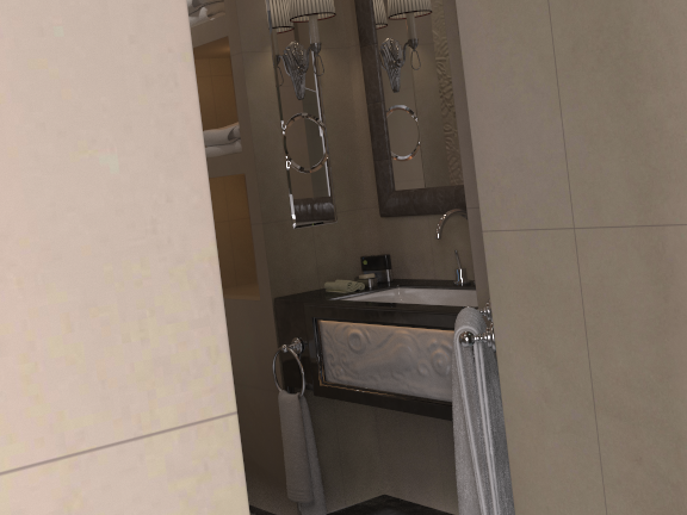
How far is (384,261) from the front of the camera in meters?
4.04

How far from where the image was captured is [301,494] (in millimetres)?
3793

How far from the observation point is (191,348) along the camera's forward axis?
0.62 m

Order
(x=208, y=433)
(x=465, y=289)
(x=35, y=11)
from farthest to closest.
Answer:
(x=465, y=289), (x=208, y=433), (x=35, y=11)

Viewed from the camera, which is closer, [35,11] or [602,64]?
[35,11]

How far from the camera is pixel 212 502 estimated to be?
63cm

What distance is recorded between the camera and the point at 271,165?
13.0ft

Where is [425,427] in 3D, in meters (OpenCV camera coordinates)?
(0.30, 0.63, 4.02)

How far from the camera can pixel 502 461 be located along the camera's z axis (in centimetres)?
233

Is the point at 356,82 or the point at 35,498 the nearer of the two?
the point at 35,498

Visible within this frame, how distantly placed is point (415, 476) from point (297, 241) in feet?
3.28

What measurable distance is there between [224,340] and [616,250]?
1138 mm

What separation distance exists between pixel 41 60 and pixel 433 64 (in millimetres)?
3303

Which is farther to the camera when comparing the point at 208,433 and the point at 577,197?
the point at 577,197

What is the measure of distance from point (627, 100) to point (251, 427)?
113 inches

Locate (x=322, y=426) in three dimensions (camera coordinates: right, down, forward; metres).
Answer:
(-0.08, 0.64, 4.09)

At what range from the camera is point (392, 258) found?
414 centimetres

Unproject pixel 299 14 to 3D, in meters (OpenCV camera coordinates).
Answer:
(-0.16, -0.89, 3.83)

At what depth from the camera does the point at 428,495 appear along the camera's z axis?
160 inches

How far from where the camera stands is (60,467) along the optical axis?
1.87 ft

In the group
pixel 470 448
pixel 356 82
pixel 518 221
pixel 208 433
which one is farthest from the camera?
pixel 356 82

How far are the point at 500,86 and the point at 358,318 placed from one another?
1.76m

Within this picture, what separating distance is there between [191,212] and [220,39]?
11.5 ft
